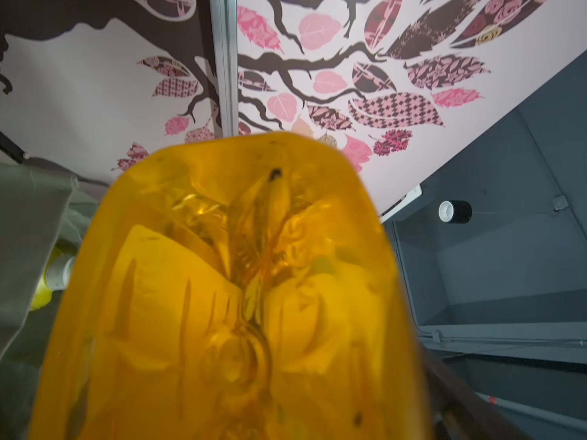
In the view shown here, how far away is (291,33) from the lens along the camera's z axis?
330mm

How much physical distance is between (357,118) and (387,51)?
125 millimetres

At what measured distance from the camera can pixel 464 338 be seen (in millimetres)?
2274

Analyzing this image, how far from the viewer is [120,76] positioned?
37.5 cm

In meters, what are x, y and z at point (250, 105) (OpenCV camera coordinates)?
(-0.080, -0.197, 0.440)

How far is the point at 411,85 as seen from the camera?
42.5 centimetres

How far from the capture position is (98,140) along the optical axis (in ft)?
1.64

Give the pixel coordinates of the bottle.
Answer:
(229, 286)

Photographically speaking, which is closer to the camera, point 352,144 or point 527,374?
point 352,144

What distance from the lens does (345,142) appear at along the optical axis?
1.784 feet

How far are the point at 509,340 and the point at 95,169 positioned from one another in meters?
2.65

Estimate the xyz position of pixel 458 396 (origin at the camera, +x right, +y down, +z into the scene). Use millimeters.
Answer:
(43, 43, 68)

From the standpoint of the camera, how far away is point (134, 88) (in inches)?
15.72

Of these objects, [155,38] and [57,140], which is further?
[57,140]

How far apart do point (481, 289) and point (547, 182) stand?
1039 millimetres

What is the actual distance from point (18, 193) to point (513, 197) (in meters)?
3.08

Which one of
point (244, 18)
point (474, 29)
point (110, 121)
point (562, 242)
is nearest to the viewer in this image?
point (244, 18)

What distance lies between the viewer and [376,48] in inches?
14.24
